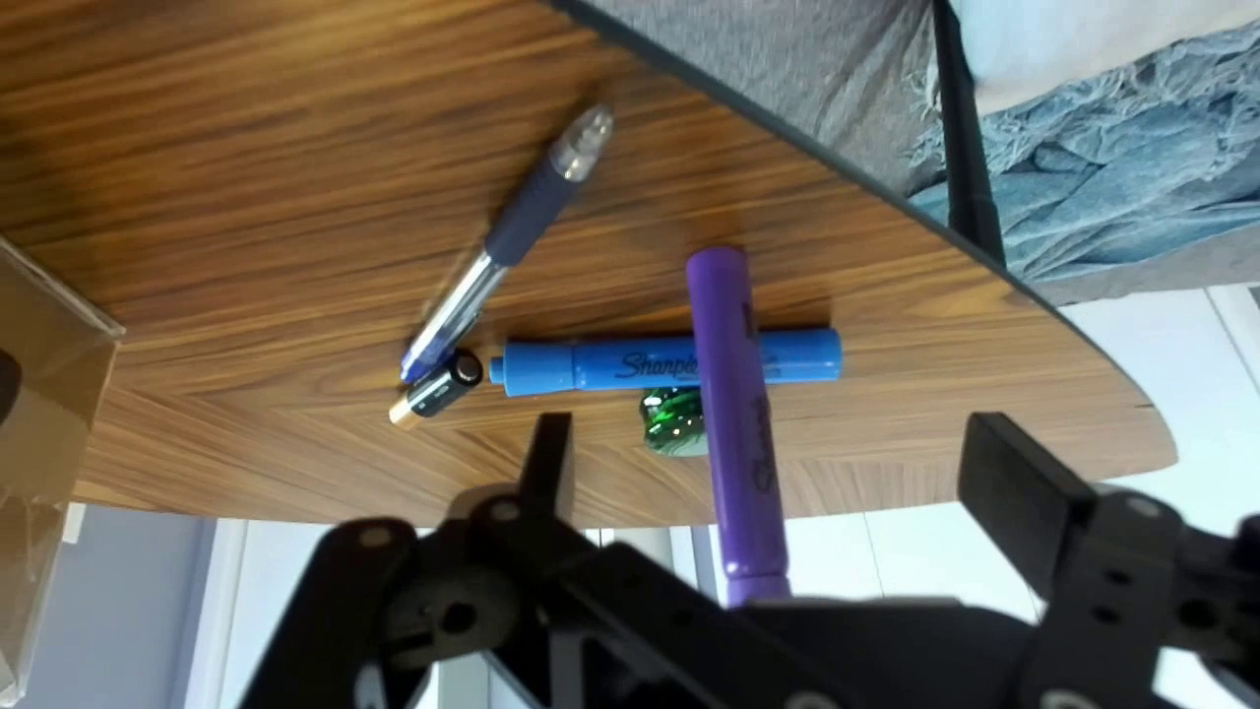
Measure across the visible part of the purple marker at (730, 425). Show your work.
True size ≈ 1.8 cm
Opposite edges: (707, 429), (769, 421)
Apparent size = sqrt((769 - 707)^2 + (429 - 421)^2) = 63 px
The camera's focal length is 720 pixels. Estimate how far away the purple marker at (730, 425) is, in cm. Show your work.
Distance = focal length * true size / apparent size = 720 * 1.8 / 63 = 20.6 cm
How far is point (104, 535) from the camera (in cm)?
257.7
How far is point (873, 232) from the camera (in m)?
0.212
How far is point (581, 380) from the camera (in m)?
0.255
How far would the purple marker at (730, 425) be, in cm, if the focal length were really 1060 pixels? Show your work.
Distance = focal length * true size / apparent size = 1060 * 1.8 / 63 = 30.3 cm
